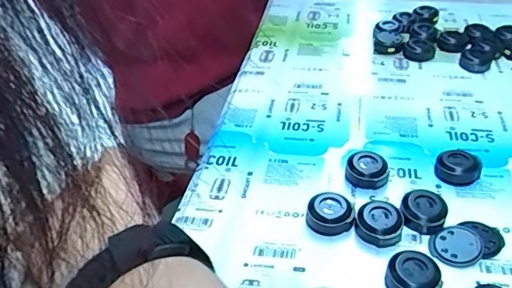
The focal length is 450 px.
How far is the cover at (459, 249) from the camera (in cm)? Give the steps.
Edge pixels: (428, 246), (484, 246)
Actual size ≈ 3.4 cm
Size in pixels = 484 − 428 = 56 px
Distance = focal length × actual size ÷ size in pixels = 450 × 3.4 ÷ 56 = 27.3 cm
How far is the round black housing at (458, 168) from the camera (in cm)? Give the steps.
Edge pixels: (434, 168), (482, 168)
Actual size ≈ 3.5 cm
Size in pixels = 482 − 434 = 48 px
Distance = focal length × actual size ÷ size in pixels = 450 × 3.5 ÷ 48 = 32.8 cm
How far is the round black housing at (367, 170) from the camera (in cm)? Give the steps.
Edge pixels: (345, 171), (388, 171)
Actual size ≈ 3.2 cm
Size in pixels = 388 − 345 = 43 px
Distance = focal length × actual size ÷ size in pixels = 450 × 3.2 ÷ 43 = 33.5 cm
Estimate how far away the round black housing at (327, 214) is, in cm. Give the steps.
Edge pixels: (305, 215), (354, 215)
Actual size ≈ 3.2 cm
Size in pixels = 354 − 305 = 49 px
Distance = focal length × actual size ÷ size in pixels = 450 × 3.2 ÷ 49 = 29.4 cm
